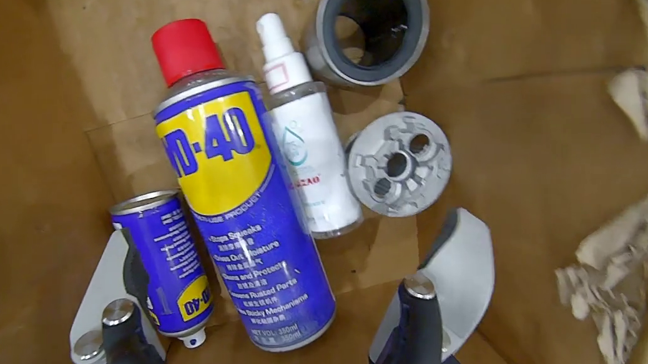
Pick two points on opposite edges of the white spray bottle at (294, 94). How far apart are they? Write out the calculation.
Physical span ≈ 13.7 cm
Edge pixels: (270, 13), (337, 235)
Apparent span = √((337 - 270)² + (235 - 13)²) = 232 px
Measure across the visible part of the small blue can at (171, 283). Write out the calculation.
Physical span ≈ 11.6 cm
Edge pixels: (140, 194), (193, 347)
Apparent span = √((193 - 140)² + (347 - 194)²) = 162 px
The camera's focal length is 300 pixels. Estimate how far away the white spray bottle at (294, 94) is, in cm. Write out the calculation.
Depth = focal length × physical span / apparent span = 300 × 13.7 / 232 = 17.7 cm
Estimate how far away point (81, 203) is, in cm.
18.4
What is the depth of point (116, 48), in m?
0.19
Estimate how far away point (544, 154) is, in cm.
10.6
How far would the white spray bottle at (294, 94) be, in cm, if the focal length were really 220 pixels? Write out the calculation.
Depth = focal length × physical span / apparent span = 220 × 13.7 / 232 = 13.0 cm
